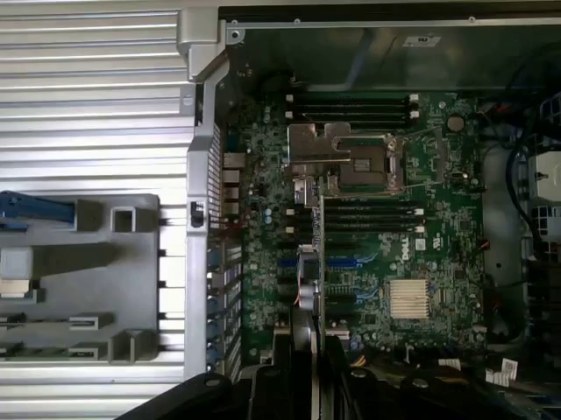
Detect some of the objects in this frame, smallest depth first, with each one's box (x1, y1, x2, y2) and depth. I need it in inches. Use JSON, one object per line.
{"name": "beige heat sink", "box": [390, 279, 430, 319], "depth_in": 15.7}
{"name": "black memory slot", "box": [324, 220, 423, 230], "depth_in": 16.1}
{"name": "black memory slot", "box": [295, 213, 424, 224], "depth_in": 16.1}
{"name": "black memory slot", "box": [325, 207, 415, 218], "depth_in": 16.1}
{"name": "black memory slot", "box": [325, 224, 418, 236], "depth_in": 16.1}
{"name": "green motherboard", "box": [226, 93, 486, 365], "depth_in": 16.2}
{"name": "black memory slot", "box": [324, 198, 420, 210], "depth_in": 16.2}
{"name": "black memory slot", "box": [292, 94, 409, 107], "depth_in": 16.4}
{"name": "black memory slot", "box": [292, 116, 411, 129], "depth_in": 16.4}
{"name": "black memory slot", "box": [294, 111, 408, 122], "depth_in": 16.5}
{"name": "black memory slot", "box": [289, 103, 412, 114], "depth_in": 16.5}

